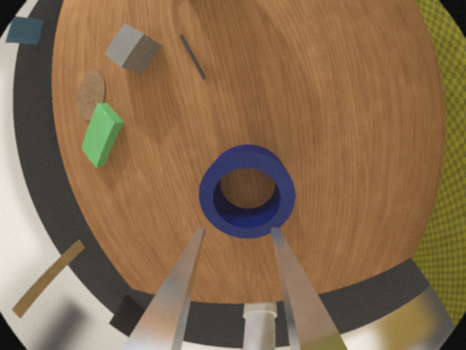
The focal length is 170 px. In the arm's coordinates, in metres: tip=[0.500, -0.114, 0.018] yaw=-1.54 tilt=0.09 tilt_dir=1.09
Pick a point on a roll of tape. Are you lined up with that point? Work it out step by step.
Roll of tape: pixel (242, 216)
Going straight down, the gripper lands at: (243, 186)
Offset right in the image ≈ 0.000 m
Offset up in the image ≈ -0.034 m
Image right, in the arm's axes = (cos(yaw), sin(yaw)) = (cos(-1.54), sin(-1.54)) = (0.031, -1.000)
Image up, in the arm's axes = (-sin(yaw), cos(yaw)) = (1.000, 0.031)
Move = offset right × image right + offset up × image up = 0.000 × (0.031, -1.000) + (-0.034) × (1.000, 0.031) = (-0.034, -0.001) m
New position = tip + move = (0.500, -0.114) + (-0.034, -0.001) = (0.466, -0.115) m
Distance to move = √((-0.034)² + (-0.001)²) = 0.034 m
Lined up (within 0.02 m)? 0.034 ≥ 0.02, so no
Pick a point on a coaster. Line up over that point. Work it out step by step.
Coaster: pixel (91, 93)
Going straight down, the gripper lands at: (243, 186)
Offset right in the image ≈ -0.270 m
Offset up in the image ≈ 0.166 m
Image right, in the arm's axes = (cos(yaw), sin(yaw)) = (cos(-1.54), sin(-1.54)) = (0.031, -1.000)
Image up, in the arm's axes = (-sin(yaw), cos(yaw)) = (1.000, 0.031)
Move = offset right × image right + offset up × image up = -0.270 × (0.031, -1.000) + 0.166 × (1.000, 0.031) = (0.158, 0.275) m
New position = tip + move = (0.500, -0.114) + (0.158, 0.275) = (0.658, 0.161) m
Distance to move = √(0.158² + 0.275²) = 0.317 m
Lined up before the move (within 0.02 m)? 0.317 ≥ 0.02, so no
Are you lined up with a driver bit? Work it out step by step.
Driver bit: pixel (192, 57)
Going straight down, the gripper lands at: (243, 186)
Offset right in the image ≈ -0.065 m
Offset up in the image ≈ 0.177 m
Image right, in the arm's axes = (cos(yaw), sin(yaw)) = (cos(-1.54), sin(-1.54)) = (0.031, -1.000)
Image up, in the arm's axes = (-sin(yaw), cos(yaw)) = (1.000, 0.031)
Move = offset right × image right + offset up × image up = -0.065 × (0.031, -1.000) + 0.177 × (1.000, 0.031) = (0.175, 0.070) m
New position = tip + move = (0.500, -0.114) + (0.175, 0.070) = (0.675, -0.044) m
Distance to move = √(0.175² + 0.070²) = 0.188 m
Lined up (within 0.02 m)? 0.188 ≥ 0.02, so no
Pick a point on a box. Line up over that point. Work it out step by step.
Box: pixel (101, 134)
Going straight down, the gripper lands at: (243, 186)
Offset right in the image ≈ -0.220 m
Offset up in the image ≈ 0.087 m
Image right, in the arm's axes = (cos(yaw), sin(yaw)) = (cos(-1.54), sin(-1.54)) = (0.031, -1.000)
Image up, in the arm's axes = (-sin(yaw), cos(yaw)) = (1.000, 0.031)
Move = offset right × image right + offset up × image up = -0.220 × (0.031, -1.000) + 0.087 × (1.000, 0.031) = (0.080, 0.223) m
New position = tip + move = (0.500, -0.114) + (0.080, 0.223) = (0.580, 0.109) m
Distance to move = √(0.080² + 0.223²) = 0.237 m
Lined up before the move (within 0.02 m)? 0.237 ≥ 0.02, so no
